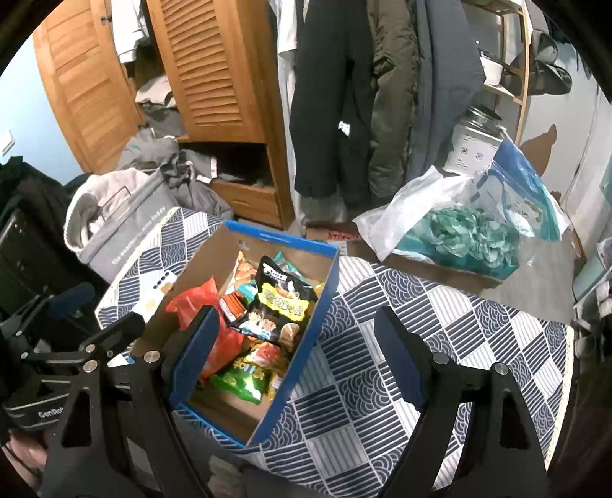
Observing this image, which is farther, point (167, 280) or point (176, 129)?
point (176, 129)

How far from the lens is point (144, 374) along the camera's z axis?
6.3 centimetres

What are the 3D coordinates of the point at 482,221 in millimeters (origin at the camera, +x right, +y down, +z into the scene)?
(435, -62, 422)

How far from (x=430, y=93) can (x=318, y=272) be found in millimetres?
435

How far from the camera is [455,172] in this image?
0.583 m

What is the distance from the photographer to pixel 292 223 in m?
1.021

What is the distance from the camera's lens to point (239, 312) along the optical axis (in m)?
0.315

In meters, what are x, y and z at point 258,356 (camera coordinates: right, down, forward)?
(-0.047, 0.136, 0.270)

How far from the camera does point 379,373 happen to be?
32.1 centimetres

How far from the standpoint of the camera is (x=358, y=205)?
0.620m

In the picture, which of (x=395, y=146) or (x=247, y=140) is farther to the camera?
(x=247, y=140)

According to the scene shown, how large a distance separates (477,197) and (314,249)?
0.472 meters

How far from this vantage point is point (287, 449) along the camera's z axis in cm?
25.1

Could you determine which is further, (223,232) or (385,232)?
(385,232)

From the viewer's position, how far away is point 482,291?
1.599ft

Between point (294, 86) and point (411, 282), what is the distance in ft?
1.797

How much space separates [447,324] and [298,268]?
30.2cm

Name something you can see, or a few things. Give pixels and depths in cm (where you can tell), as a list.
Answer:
- red-orange pack (199, 299)
- green pack (239, 379): 28.5 cm
- blue-edged cardboard box (325, 291): 32.9 cm
